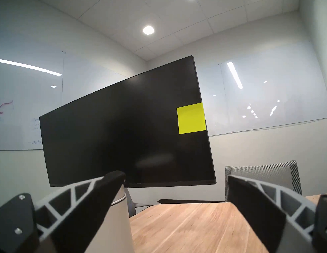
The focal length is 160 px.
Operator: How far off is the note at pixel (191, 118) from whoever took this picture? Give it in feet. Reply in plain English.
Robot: Looks like 1.4 feet.
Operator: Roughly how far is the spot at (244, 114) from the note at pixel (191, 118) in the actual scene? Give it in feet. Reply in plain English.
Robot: Close to 7.8 feet.
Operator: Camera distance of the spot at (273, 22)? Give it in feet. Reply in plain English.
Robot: Roughly 7.5 feet.
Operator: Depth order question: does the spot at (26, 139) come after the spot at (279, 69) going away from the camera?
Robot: No.
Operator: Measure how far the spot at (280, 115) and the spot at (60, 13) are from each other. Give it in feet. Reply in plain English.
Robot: About 11.3 feet apart.
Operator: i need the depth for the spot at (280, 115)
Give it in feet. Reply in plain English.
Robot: Maybe 7.2 feet.
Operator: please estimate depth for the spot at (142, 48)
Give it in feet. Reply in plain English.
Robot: Estimated at 10.4 feet.
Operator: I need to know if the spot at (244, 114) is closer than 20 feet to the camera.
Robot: Yes.
